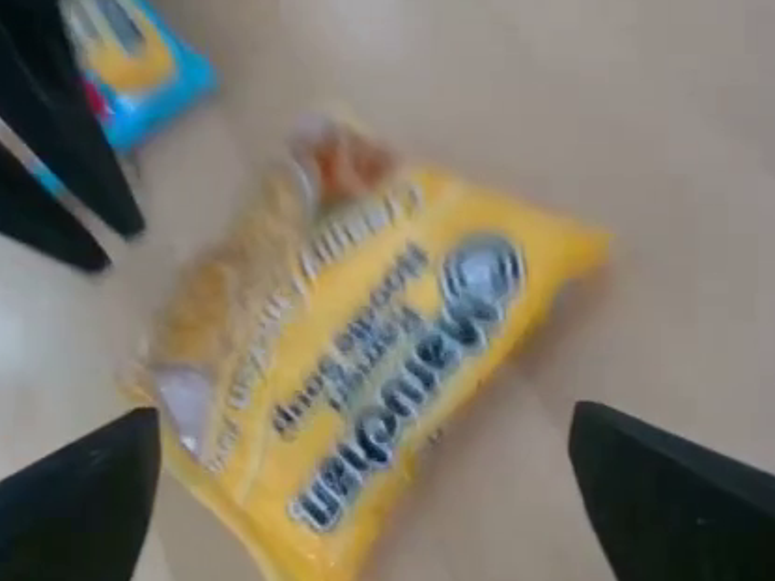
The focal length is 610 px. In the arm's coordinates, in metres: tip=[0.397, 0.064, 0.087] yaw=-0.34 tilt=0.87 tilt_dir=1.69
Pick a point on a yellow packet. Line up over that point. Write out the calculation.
Yellow packet: pixel (366, 396)
Going straight down, the gripper lands at: (481, 497)
Gap right in the picture ≈ -0.024 m
Gap up in the picture ≈ 0.026 m
Picture right, in the arm's axes = (cos(yaw), sin(yaw)) = (cos(-0.34), sin(-0.34)) = (0.943, -0.333)
Picture up, in the arm's axes = (-sin(yaw), cos(yaw)) = (0.333, 0.943)
Move = gap right × picture right + gap up × picture up = -0.024 × (0.943, -0.333) + 0.026 × (0.333, 0.943) = (-0.014, 0.033) m
New position = tip + move = (0.397, 0.064) + (-0.014, 0.033) = (0.383, 0.097) m
Length of the move = √((-0.014)² + 0.033²) = 0.036 m
Lined up before the move (within 0.02 m)? 0.036 ≥ 0.02, so no
